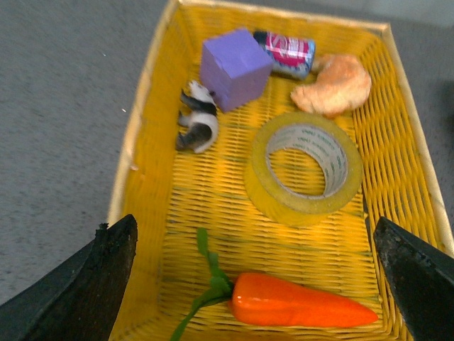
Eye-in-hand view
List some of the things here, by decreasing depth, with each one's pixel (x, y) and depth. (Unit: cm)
1. purple battery: [292, 56]; 34.3 cm
2. purple cube: [234, 66]; 29.2 cm
3. toy panda figurine: [202, 123]; 29.1 cm
4. yellow basket: [169, 194]; 28.7 cm
5. yellow tape roll: [338, 157]; 28.5 cm
6. orange toy carrot: [257, 299]; 22.5 cm

